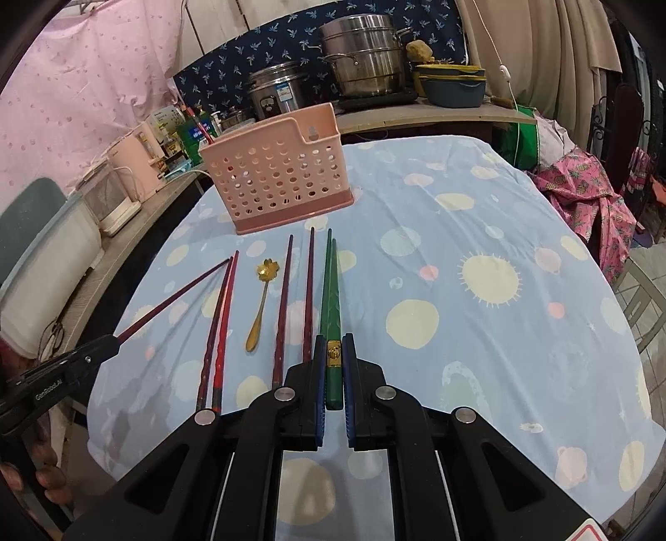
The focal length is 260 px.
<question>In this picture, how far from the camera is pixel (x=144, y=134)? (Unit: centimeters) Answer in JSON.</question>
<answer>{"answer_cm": 55.1}</answer>
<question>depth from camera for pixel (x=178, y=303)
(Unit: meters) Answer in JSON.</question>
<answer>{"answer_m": 0.304}</answer>
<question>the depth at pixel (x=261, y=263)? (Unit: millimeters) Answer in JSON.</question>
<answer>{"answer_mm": 316}</answer>
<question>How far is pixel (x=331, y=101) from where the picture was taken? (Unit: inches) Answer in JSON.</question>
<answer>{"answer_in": 41.4}</answer>
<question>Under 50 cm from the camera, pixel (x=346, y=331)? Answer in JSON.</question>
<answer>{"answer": true}</answer>
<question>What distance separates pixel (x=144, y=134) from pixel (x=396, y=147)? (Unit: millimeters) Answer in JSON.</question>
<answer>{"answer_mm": 759}</answer>
